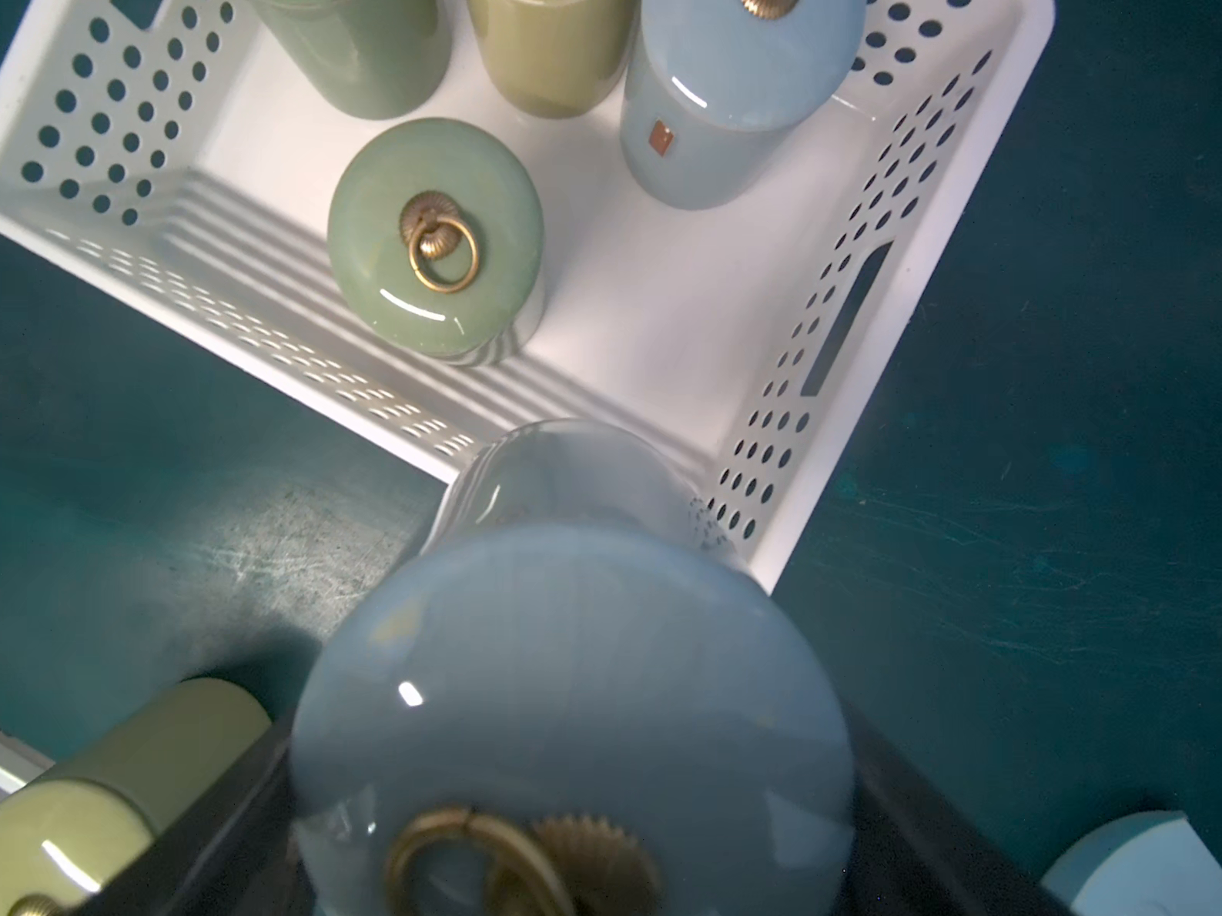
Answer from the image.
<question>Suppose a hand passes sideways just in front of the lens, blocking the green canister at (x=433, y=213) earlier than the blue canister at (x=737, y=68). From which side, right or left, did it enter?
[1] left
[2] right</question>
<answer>1</answer>
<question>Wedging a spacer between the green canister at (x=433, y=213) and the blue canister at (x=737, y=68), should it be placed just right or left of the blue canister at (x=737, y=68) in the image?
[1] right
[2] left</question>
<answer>2</answer>
